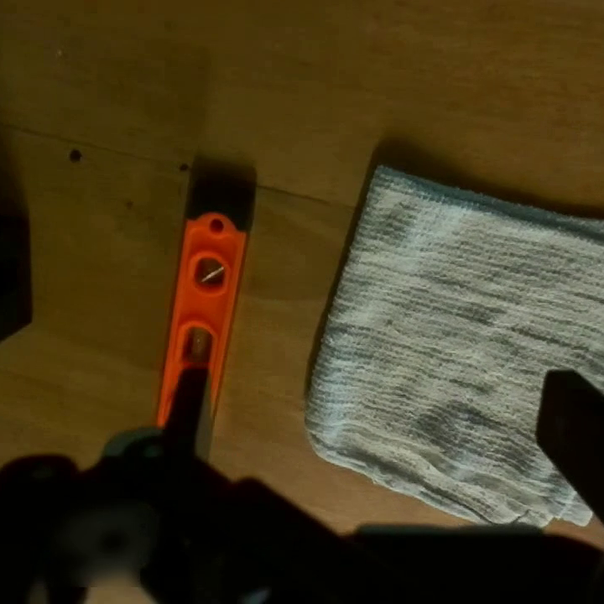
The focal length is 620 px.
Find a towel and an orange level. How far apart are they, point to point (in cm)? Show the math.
Towel: at (498, 290), depth ≈ 38.6 cm
Orange level: at (222, 194), depth ≈ 39.4 cm
Gap in the image plane ≈ 18.4 cm
Depth gap = 39.4 − 38.6 = 0.8 cm
Distance = √(gap in the image plane² + depth gap²) = √(18.4² + 0.8²) = 18.4 cm
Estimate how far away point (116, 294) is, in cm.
44.9
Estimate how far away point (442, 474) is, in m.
0.432
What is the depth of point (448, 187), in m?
0.372
